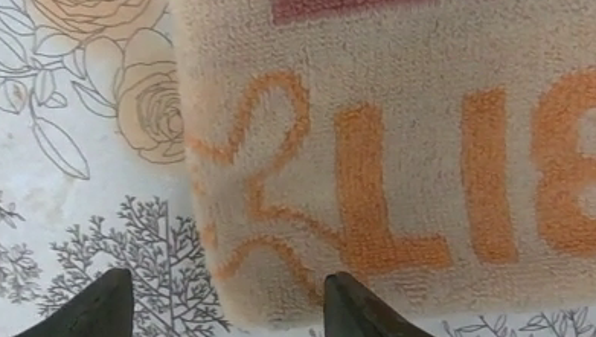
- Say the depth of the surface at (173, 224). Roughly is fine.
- Roughly 0.17 m.
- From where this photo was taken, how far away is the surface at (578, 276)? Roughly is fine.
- Roughly 0.16 m.
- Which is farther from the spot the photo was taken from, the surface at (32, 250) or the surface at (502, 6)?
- The surface at (32, 250).
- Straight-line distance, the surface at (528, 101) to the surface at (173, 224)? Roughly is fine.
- Roughly 0.09 m.
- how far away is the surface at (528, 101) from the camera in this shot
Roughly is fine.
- Roughly 0.15 m.
